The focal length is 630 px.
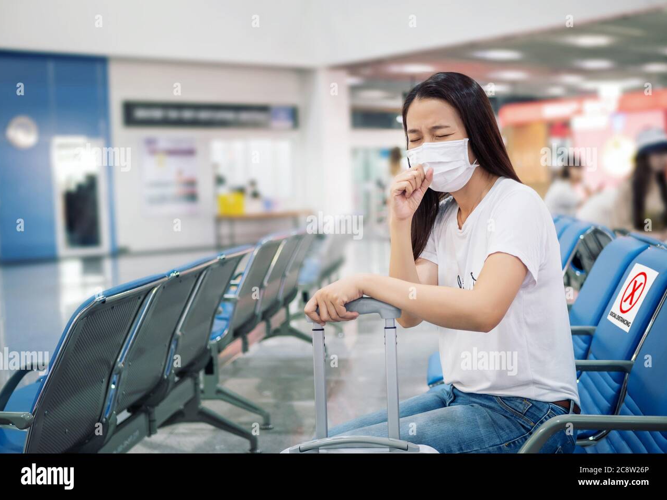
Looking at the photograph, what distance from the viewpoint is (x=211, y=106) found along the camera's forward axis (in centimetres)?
1310

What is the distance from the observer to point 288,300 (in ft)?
14.1

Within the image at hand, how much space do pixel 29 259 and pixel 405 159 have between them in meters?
11.5

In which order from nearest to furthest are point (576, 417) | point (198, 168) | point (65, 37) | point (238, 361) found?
point (576, 417)
point (238, 361)
point (65, 37)
point (198, 168)

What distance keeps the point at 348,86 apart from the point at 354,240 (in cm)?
352

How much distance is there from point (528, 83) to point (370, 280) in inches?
617

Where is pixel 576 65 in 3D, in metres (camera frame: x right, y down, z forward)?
(5.16, -3.91, 13.28)

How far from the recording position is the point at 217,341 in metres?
2.83

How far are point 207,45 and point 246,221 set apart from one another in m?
3.87

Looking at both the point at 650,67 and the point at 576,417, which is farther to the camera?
the point at 650,67

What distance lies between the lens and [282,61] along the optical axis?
1292 centimetres

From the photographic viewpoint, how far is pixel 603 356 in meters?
1.90

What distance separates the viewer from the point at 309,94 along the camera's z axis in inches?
548

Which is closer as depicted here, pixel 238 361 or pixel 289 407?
pixel 289 407

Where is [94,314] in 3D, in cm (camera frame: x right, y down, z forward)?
(-63, 17, 165)

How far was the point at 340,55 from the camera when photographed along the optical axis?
12445mm

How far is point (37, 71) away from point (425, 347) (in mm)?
9775

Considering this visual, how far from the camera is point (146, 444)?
2851mm

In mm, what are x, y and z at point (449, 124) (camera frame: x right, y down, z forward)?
(256, -278, 1384)

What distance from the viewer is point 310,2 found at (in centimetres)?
1221

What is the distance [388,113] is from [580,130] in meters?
4.37

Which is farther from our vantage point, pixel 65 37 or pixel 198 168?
pixel 198 168

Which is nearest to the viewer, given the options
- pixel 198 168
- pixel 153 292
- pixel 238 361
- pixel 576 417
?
pixel 576 417
